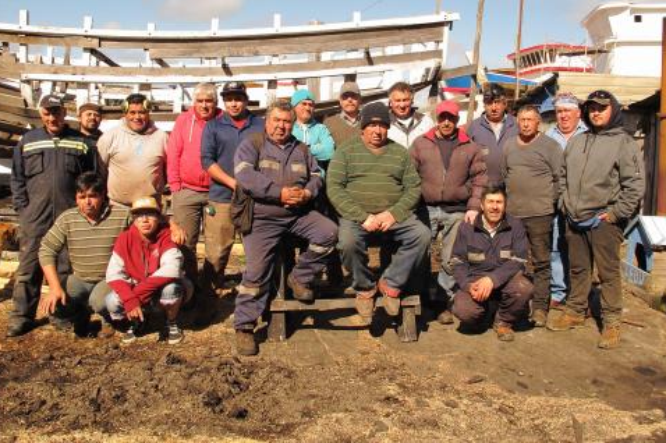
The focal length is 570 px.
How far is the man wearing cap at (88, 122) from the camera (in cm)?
509.0
